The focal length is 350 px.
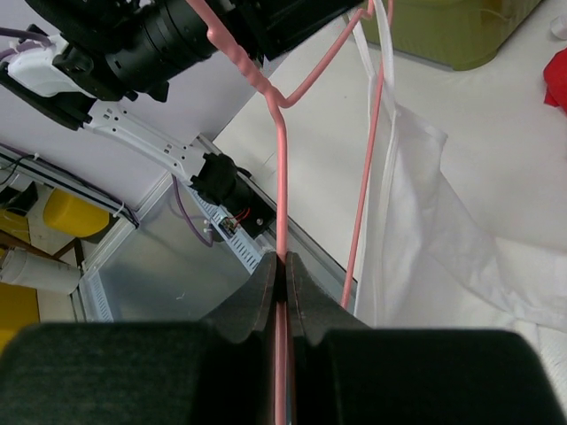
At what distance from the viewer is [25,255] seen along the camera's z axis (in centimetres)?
85.2

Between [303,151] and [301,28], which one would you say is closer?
[301,28]

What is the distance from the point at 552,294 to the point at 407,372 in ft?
1.65

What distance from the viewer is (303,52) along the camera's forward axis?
0.86 m

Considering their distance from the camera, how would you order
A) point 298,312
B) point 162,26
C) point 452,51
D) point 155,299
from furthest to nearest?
point 155,299
point 452,51
point 162,26
point 298,312

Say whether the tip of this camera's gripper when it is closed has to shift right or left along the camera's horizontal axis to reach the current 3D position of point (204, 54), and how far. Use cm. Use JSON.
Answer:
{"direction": "left", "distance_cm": 6.5}

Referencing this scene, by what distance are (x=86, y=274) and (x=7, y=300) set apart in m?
1.76

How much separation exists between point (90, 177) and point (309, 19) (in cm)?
75.3

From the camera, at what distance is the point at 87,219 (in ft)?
6.99

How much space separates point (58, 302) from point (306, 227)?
219.5 cm

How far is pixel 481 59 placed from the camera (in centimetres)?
57.7

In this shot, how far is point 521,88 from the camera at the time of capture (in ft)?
1.77

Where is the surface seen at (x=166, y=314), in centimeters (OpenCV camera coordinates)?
(-25.1, 20.9, 73.5)

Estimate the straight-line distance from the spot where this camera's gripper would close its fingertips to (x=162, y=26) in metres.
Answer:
0.22

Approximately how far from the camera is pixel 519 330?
416mm

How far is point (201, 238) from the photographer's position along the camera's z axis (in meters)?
0.77

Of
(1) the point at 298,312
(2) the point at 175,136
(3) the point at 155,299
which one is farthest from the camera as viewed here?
(2) the point at 175,136

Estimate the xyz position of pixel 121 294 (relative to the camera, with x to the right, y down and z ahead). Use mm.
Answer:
(-397, 189, 839)

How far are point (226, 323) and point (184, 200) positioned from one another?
82.8 centimetres

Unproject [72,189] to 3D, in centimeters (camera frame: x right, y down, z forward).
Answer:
(-49.8, -6.5, 80.3)

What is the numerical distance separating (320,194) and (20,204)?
3.36 meters

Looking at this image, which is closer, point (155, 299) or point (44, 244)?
point (155, 299)

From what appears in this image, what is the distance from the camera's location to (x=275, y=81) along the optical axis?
87.4cm

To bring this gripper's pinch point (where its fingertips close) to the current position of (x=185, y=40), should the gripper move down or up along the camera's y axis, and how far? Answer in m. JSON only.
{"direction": "up", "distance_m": 0.156}

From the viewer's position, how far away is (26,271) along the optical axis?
843mm

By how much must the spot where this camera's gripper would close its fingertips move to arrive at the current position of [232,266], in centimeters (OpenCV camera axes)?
(-10.3, 8.3, 54.3)

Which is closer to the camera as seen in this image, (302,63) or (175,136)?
(302,63)
